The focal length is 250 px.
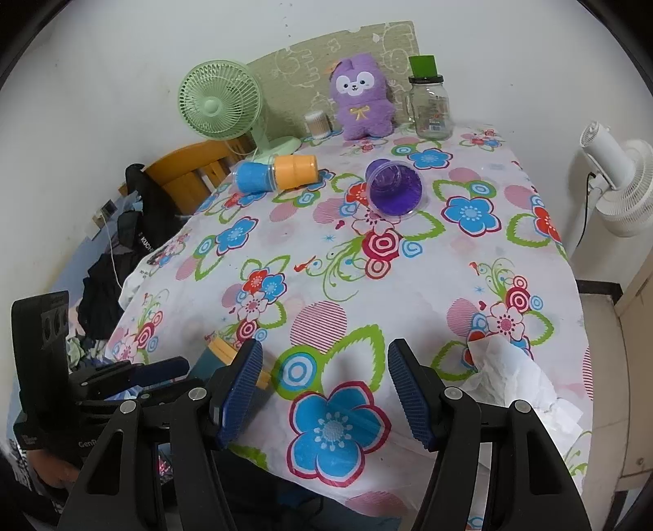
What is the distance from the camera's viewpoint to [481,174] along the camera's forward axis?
323 millimetres

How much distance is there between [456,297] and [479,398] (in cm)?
10.1

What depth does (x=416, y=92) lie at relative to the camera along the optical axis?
1.227 ft

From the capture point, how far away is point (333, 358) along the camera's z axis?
0.222 m

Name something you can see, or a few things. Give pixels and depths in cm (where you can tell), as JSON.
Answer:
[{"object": "orange cup", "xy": [296, 172], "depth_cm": 40.9}, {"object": "flowered tablecloth", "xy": [408, 286], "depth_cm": 24.4}, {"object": "white fan", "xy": [616, 184]}, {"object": "crumpled tissue", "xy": [514, 376], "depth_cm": 14.9}, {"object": "green fan", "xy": [220, 102], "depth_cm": 41.7}, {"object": "purple cup", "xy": [394, 187], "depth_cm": 33.3}]

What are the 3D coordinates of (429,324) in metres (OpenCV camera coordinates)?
(0.095, 0.040, 0.212)

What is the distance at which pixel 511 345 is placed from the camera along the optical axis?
6.48 inches

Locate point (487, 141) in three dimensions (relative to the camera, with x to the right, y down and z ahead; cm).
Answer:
(34.3, -29.2, 38.8)

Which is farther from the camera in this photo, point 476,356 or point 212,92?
point 212,92

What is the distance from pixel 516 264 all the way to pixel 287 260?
0.279 m

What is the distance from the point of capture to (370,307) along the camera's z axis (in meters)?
0.243

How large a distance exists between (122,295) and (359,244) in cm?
79.0

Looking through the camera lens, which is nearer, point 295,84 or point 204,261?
point 204,261

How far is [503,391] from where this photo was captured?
0.480 ft

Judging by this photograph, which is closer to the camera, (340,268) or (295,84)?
(340,268)

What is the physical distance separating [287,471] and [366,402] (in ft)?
0.301

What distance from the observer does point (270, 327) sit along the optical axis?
0.873 feet

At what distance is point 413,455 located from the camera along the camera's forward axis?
14.7cm
